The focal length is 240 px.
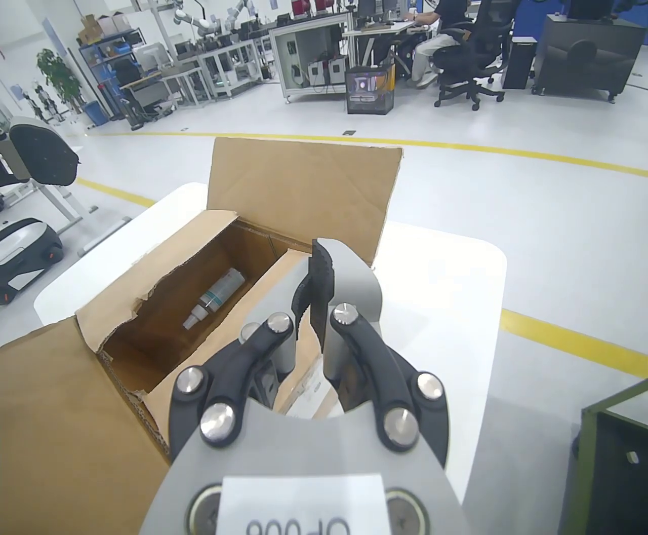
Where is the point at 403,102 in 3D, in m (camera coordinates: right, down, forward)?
(1.056, -1.823, 2.679)

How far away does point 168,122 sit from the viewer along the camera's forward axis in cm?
419.0

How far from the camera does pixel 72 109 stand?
178.59 inches

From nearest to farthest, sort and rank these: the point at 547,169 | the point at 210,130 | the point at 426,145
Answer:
the point at 547,169, the point at 426,145, the point at 210,130

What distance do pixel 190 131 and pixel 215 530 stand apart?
441.8 cm

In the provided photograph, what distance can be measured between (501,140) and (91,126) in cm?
725.0

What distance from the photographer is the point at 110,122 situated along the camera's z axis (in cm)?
502.8

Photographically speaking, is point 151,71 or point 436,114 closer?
point 436,114

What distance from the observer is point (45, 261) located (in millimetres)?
1813

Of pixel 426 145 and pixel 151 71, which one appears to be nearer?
pixel 426 145

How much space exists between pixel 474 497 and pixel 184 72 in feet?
19.638

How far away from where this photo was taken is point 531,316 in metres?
0.914

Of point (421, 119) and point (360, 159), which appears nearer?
point (360, 159)

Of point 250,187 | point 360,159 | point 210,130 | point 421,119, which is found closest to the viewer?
point 360,159

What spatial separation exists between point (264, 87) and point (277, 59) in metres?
1.555

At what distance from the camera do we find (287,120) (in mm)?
2988

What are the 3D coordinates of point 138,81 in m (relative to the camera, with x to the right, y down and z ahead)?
(-3.126, -3.287, 4.207)

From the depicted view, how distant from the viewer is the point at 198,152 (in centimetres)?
288.7

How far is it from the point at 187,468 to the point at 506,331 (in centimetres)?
117.8

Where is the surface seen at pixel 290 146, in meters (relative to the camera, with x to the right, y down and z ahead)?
(-0.028, -0.150, 0.314)

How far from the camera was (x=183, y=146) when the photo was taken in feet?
10.319

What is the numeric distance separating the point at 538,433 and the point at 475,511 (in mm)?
305

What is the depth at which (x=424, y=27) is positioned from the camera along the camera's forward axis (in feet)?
8.726
